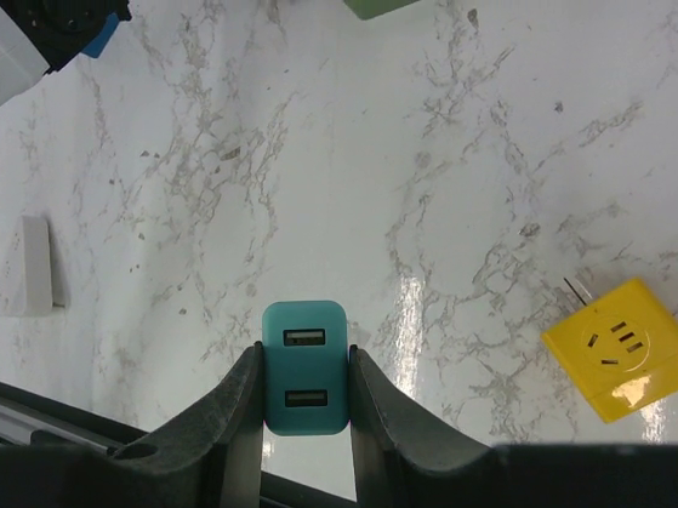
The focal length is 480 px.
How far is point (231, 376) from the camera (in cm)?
11.6
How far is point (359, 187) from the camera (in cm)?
39.1
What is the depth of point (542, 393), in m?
0.322
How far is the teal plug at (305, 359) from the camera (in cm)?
13.8
